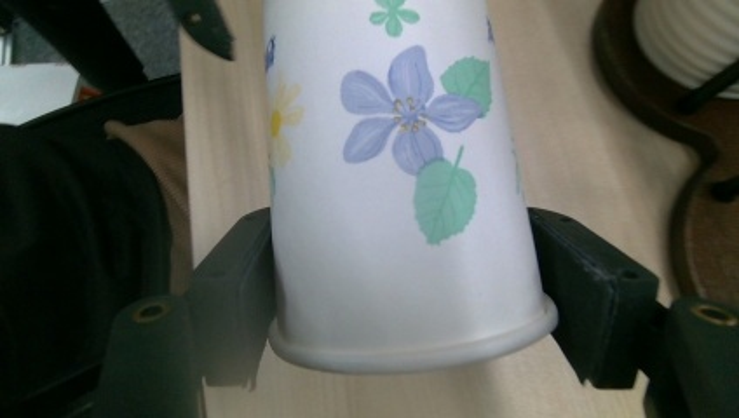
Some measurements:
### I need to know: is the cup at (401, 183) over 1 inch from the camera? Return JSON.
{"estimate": true}

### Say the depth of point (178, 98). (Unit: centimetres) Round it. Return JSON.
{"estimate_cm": 37}

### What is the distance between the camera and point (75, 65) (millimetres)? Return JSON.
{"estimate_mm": 388}

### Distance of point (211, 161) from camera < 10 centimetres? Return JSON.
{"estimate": false}

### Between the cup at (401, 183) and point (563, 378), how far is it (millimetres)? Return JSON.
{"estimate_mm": 129}

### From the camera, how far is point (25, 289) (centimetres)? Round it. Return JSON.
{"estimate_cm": 20}

